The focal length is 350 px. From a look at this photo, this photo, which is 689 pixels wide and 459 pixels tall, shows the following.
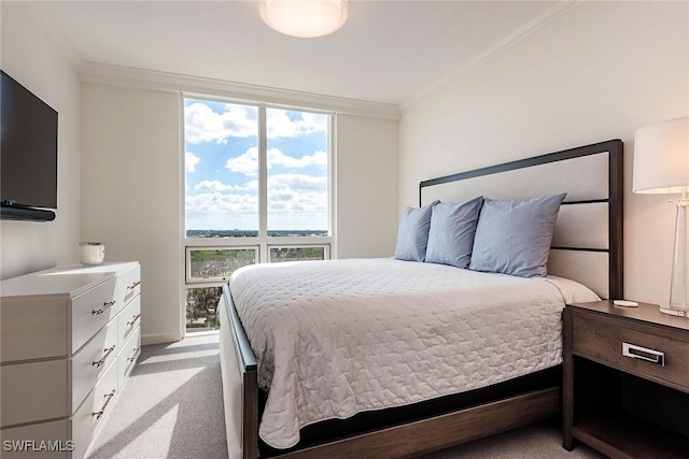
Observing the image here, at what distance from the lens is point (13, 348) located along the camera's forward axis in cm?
136

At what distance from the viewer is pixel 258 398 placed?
3.88ft

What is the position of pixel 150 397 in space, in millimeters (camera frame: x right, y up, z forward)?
(-1254, -1084, 2227)

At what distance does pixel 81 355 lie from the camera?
1550 mm

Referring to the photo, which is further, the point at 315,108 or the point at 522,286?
the point at 315,108

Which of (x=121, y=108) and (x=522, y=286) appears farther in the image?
(x=121, y=108)

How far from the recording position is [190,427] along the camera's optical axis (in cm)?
188

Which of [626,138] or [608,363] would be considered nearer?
[608,363]

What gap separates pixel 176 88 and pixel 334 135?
169 cm

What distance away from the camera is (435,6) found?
225 cm

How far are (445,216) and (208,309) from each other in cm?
258

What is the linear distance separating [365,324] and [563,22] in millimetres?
2383

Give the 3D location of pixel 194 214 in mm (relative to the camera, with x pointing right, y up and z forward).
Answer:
(-1555, 156, 3574)

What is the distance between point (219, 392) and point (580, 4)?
3382 mm

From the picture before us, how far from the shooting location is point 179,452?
167 cm

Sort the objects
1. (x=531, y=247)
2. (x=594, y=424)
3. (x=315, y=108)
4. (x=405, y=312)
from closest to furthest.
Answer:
(x=405, y=312) → (x=594, y=424) → (x=531, y=247) → (x=315, y=108)

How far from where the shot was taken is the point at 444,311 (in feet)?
4.86

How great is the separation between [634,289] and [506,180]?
3.61ft

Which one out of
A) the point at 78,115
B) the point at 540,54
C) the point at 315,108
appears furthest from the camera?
the point at 315,108

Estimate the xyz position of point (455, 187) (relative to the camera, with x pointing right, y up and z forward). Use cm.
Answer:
(103, 39, 320)

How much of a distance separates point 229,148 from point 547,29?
2978mm

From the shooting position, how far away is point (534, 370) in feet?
5.42

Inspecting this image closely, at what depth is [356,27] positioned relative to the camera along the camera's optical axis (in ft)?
8.18
